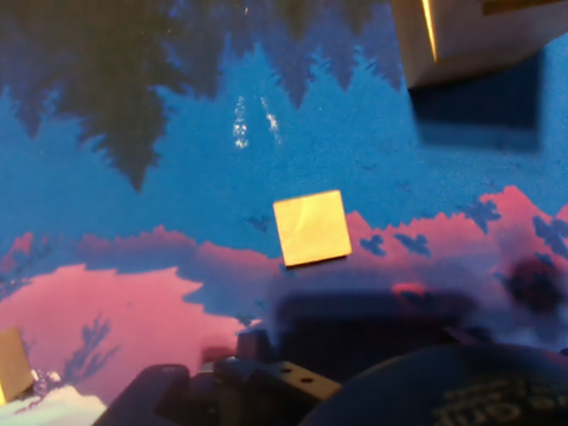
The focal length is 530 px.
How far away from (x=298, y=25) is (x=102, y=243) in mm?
144

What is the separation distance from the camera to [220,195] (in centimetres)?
26.3

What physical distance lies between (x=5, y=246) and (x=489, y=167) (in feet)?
0.790

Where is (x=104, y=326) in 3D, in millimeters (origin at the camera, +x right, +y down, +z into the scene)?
(-89, 56, 261)

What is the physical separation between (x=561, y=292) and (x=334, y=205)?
12.4 centimetres

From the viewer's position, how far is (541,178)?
0.266 metres

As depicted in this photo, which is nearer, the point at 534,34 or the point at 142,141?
the point at 534,34

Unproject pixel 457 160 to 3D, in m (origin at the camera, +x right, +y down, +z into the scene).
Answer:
(0.084, -0.026, 0.265)

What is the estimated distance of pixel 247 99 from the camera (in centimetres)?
26.3

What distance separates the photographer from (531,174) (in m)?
0.266

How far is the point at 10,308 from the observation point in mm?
260

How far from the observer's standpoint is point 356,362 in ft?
0.867

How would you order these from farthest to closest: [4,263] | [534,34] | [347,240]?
[4,263]
[347,240]
[534,34]

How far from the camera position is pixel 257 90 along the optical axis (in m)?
0.263

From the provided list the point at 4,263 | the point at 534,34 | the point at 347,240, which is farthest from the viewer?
the point at 4,263

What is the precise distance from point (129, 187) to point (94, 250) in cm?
3.6

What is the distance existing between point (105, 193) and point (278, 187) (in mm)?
86

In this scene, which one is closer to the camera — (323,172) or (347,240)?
(347,240)

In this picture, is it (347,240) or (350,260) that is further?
(350,260)

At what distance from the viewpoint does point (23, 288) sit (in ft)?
0.854

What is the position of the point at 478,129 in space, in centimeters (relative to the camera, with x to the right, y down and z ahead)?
(9.4, -4.0, 26.5)

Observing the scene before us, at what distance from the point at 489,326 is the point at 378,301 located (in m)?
0.055

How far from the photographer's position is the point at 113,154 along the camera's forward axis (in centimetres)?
26.1
